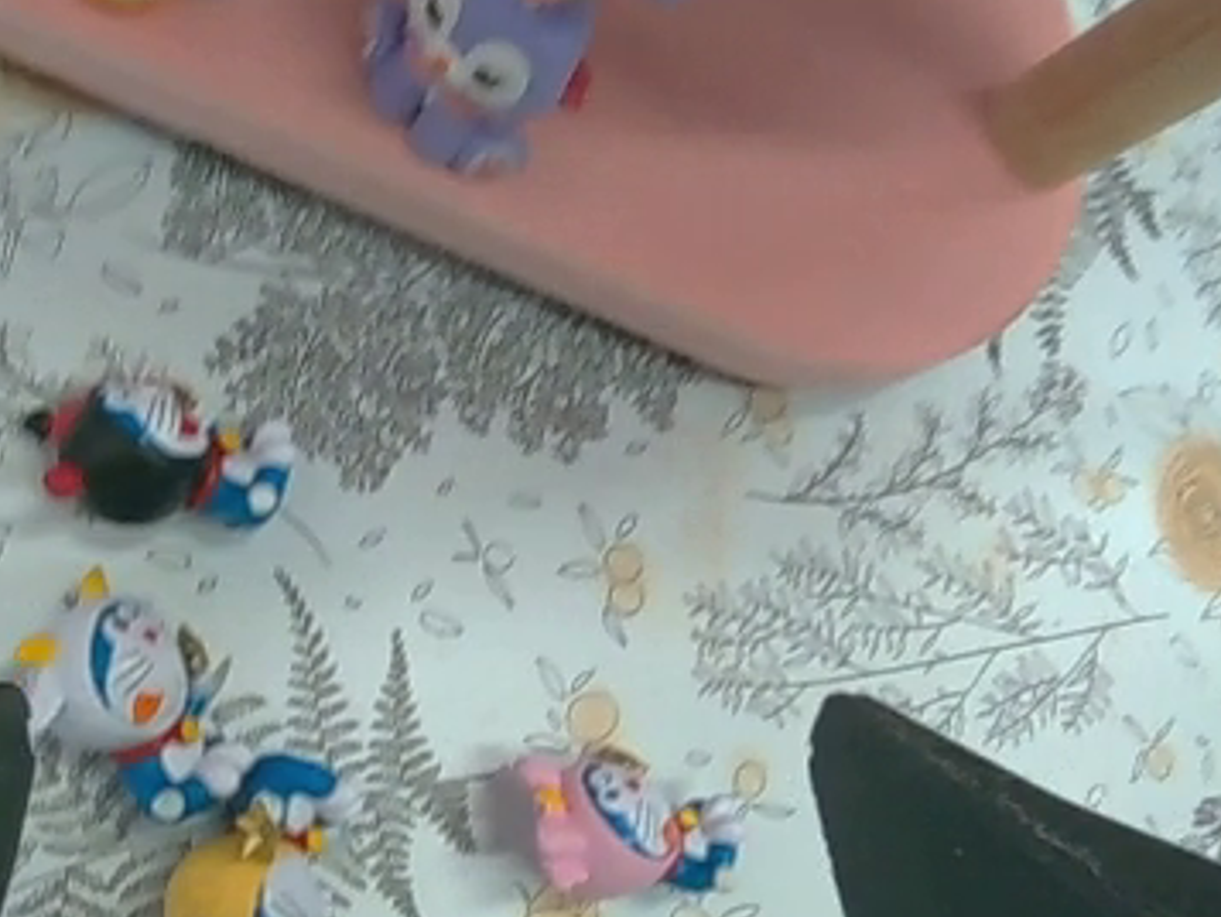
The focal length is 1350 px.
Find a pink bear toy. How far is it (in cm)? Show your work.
Position in the image: (613, 840)
Edge pixels: (625, 755), (635, 892)
Span in the image = √((635 − 625)² + (892 − 755)²) = 137 px
True span ≈ 2.8 cm
Distance from the camera = focal length × true span / span in the image = 1350 × 2.8 / 137 = 27.6 cm
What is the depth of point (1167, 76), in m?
0.295
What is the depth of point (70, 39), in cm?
25.7
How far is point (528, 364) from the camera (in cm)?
30.9
